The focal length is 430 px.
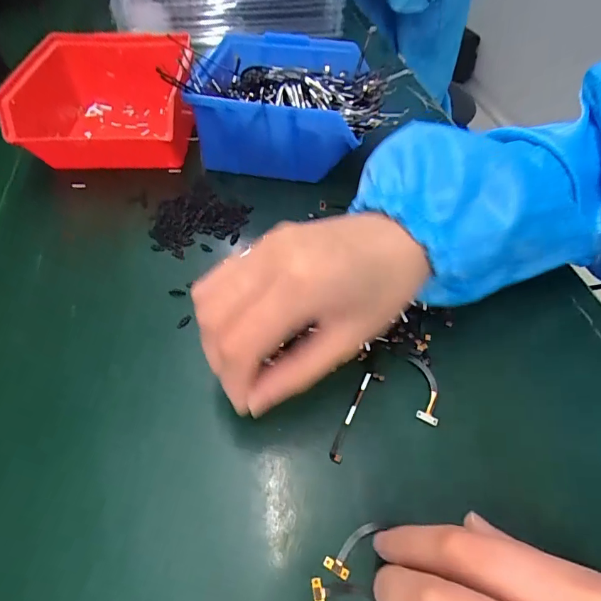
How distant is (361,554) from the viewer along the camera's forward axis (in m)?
0.18

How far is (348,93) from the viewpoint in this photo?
13.63 inches

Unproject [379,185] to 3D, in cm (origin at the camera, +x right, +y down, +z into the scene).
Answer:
(4.1, -5.9, 22.0)

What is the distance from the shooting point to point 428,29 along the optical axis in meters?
0.74

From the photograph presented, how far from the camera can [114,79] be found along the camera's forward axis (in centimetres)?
40.0

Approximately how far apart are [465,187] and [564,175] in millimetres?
108

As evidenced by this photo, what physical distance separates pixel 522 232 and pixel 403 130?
80mm

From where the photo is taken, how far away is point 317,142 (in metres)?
0.32

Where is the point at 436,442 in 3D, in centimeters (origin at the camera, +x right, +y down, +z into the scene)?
(6.8, 7.1, 21.4)

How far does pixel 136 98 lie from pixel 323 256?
342mm

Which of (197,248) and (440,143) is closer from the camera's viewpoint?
(440,143)

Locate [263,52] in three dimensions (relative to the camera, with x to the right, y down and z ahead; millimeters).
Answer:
(-33, -222, 384)

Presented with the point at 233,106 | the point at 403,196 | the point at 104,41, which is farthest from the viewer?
the point at 104,41

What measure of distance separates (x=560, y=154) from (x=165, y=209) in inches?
10.56

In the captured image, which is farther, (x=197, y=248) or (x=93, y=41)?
(x=93, y=41)

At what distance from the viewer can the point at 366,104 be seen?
332mm

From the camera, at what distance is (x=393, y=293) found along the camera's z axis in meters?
0.19

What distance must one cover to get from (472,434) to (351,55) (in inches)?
12.55

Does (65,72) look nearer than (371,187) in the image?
No

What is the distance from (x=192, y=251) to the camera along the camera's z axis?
0.30 m

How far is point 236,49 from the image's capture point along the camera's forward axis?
383mm

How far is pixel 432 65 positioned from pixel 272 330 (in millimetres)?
880

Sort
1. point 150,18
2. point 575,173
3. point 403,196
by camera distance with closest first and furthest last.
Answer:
point 403,196
point 575,173
point 150,18
